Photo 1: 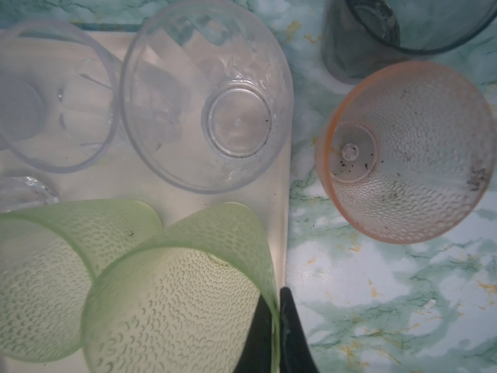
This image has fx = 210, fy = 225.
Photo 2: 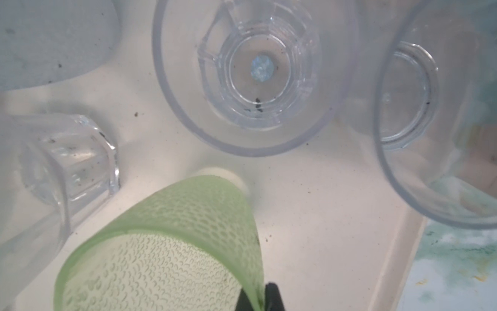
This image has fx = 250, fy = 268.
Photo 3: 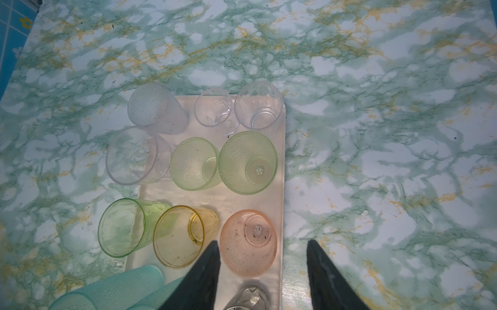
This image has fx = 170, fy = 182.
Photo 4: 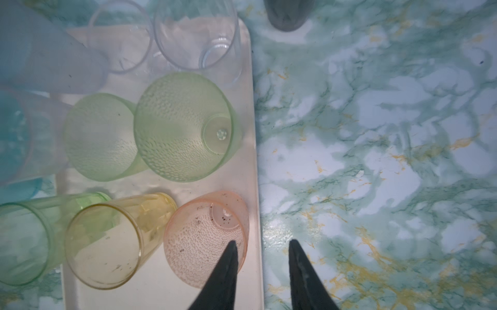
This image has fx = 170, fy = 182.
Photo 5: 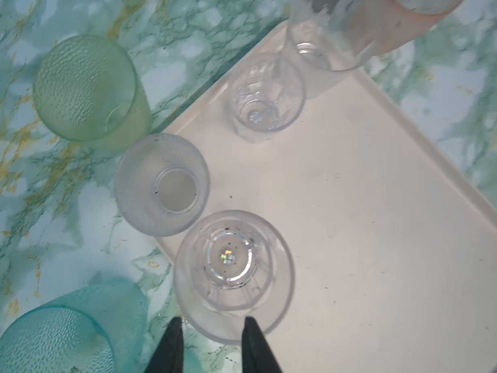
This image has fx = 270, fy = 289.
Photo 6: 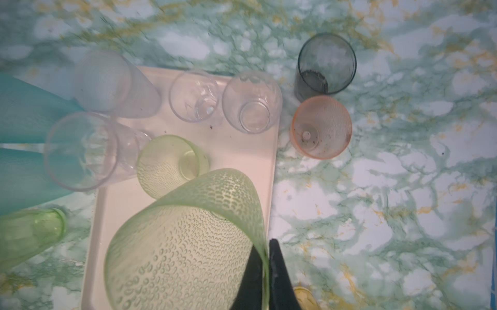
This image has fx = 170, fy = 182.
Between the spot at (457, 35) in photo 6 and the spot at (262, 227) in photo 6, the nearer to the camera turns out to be the spot at (262, 227) in photo 6.
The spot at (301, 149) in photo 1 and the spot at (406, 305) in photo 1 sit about 6.3 in from each other.
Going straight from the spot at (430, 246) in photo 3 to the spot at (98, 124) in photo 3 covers 25.9 in.
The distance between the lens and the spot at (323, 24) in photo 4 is 8.7 in.
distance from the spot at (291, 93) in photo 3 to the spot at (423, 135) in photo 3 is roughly 9.2 in
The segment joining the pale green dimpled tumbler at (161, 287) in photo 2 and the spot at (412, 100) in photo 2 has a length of 6.5 in.
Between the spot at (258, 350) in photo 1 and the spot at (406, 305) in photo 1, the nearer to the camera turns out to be the spot at (258, 350) in photo 1.
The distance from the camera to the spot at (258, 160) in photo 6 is 11.2 in.
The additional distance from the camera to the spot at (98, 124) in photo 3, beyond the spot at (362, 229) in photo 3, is 4.4 in.
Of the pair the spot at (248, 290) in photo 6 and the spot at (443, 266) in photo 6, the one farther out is the spot at (443, 266) in photo 6.
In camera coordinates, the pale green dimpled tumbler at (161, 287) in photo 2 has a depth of 5.0 in.
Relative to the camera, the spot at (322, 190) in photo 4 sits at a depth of 8.8 in.
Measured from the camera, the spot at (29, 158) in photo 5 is 10.4 in away.
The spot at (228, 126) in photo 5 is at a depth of 11.4 in.
